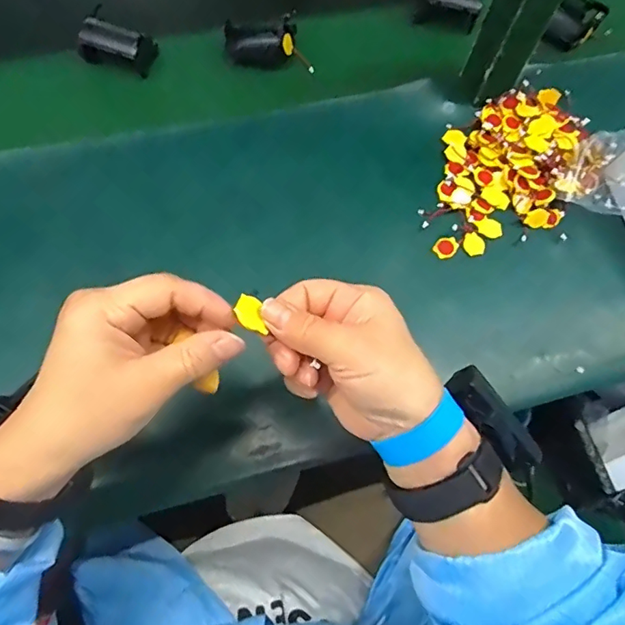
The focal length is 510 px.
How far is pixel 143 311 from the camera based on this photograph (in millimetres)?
257

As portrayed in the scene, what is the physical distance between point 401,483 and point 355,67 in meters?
0.469

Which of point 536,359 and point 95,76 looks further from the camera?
point 95,76

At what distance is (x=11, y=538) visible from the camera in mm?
271

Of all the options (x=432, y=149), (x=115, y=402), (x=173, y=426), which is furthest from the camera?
(x=432, y=149)

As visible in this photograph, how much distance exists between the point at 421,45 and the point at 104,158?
388 millimetres

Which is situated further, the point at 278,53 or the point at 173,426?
the point at 278,53

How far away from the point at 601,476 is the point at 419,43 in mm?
551

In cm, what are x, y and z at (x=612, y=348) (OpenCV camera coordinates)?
(27.1, 3.3, 45.9)

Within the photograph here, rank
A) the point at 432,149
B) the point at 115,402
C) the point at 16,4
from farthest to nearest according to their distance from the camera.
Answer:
the point at 16,4 > the point at 432,149 > the point at 115,402

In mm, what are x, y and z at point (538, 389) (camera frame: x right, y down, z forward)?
(198, 67, 444)

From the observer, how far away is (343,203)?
49.0cm

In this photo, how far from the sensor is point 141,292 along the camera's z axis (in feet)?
0.838

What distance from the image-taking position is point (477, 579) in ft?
0.914

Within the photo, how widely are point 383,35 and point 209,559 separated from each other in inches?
23.69

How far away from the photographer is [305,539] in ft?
1.780

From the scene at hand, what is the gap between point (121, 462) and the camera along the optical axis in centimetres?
41.0

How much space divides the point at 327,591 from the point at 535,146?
0.467 m

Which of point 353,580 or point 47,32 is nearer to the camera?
point 353,580

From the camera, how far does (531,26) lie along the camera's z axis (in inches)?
18.15

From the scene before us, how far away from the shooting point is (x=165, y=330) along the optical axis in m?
0.290

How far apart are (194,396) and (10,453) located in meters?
0.177

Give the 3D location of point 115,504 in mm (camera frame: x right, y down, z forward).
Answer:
(-155, 150, 398)
